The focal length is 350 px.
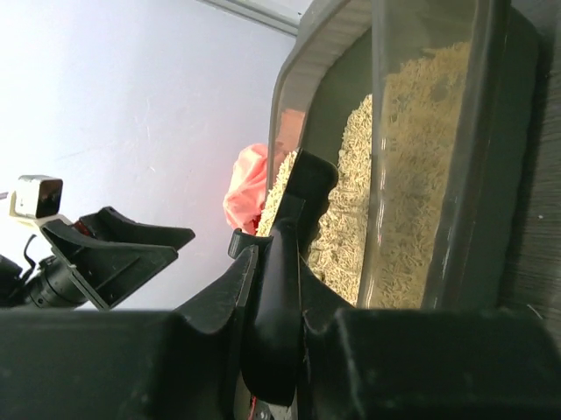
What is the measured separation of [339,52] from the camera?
333mm

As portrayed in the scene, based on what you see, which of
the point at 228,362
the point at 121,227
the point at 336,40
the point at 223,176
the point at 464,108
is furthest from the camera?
the point at 223,176

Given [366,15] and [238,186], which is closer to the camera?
[366,15]

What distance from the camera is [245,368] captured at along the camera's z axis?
78 millimetres

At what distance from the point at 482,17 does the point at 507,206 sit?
0.10 meters

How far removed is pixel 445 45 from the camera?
6.64 inches

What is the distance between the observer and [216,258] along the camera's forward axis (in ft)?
2.76

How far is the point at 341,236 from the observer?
35.6 cm

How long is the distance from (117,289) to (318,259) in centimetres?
20.8

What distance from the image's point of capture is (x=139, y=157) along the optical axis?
0.78 m

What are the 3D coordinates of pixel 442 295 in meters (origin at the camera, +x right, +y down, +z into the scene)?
(0.079, 0.039, 0.162)

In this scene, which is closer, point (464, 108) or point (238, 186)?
point (464, 108)

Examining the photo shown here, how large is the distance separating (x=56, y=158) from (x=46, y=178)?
1.487ft

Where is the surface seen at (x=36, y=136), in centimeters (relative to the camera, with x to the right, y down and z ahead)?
(-50.6, -16.3, 72.0)

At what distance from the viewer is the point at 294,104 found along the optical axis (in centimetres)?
37.8

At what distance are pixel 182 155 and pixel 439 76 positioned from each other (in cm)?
71.5

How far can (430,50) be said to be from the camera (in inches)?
6.66
